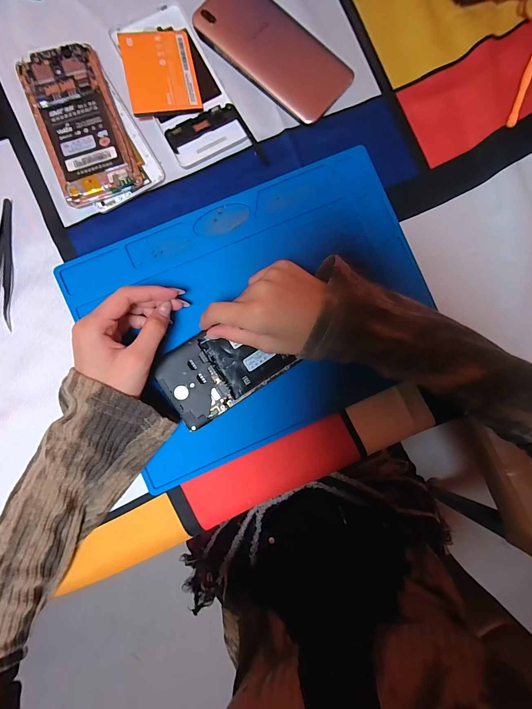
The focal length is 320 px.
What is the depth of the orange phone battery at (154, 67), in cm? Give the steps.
Opposite edges: (150, 31), (168, 114)
Physical size ≈ 8.0 cm
Size in the image = √((168 - 150)² + (114 - 31)²) = 85 px
Depth = focal length × physical size / size in the image = 320 × 8.0 / 85 = 30.1 cm
